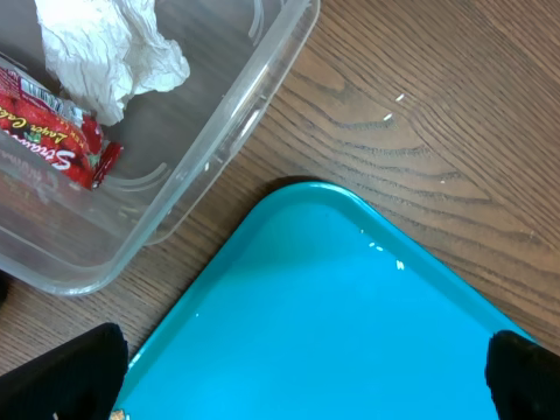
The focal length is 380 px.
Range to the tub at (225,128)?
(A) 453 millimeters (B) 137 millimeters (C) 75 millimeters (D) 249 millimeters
(B) 137 millimeters
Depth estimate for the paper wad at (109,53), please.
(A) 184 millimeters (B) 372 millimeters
(A) 184 millimeters
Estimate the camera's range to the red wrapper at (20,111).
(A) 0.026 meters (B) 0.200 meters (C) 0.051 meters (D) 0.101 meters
(B) 0.200 meters
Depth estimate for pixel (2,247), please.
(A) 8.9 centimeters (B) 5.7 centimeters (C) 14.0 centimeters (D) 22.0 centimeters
(C) 14.0 centimeters
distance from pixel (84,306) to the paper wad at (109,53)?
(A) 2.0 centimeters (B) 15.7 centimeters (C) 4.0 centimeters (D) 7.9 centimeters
(B) 15.7 centimeters
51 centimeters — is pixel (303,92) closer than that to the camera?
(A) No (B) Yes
(B) Yes
